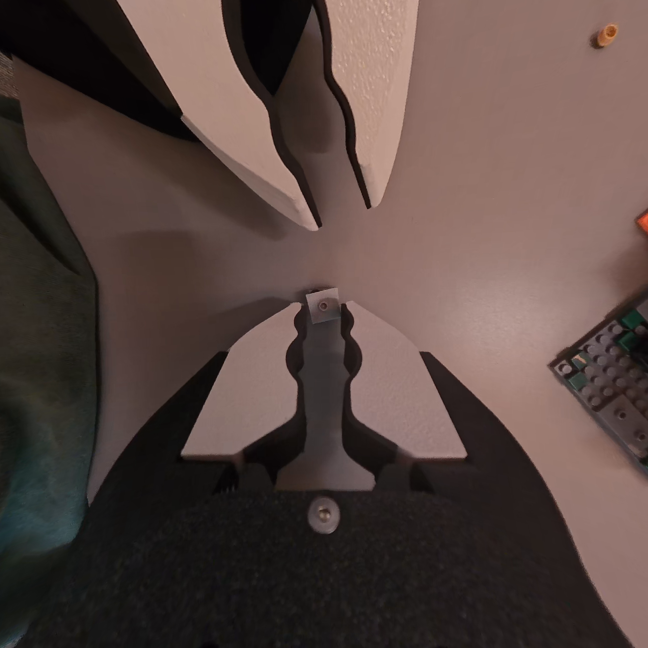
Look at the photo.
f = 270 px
From where the picture was taken, the point at (624, 328) is about 0.15 m away.
The depth at the point at (9, 613) is 0.18 m.
Relative to the camera, the point at (42, 631) sits at a depth of 0.04 m.
From the lens, the point at (646, 239) is about 0.14 m away.
The point at (183, 217) is at a depth of 0.16 m.
In this image, the depth of the point at (184, 433) is roughly 0.07 m.
The vector from the point at (9, 613) to the point at (42, 631) has a length of 0.25 m.
Measured from the camera, the point at (286, 428) is 0.07 m away.
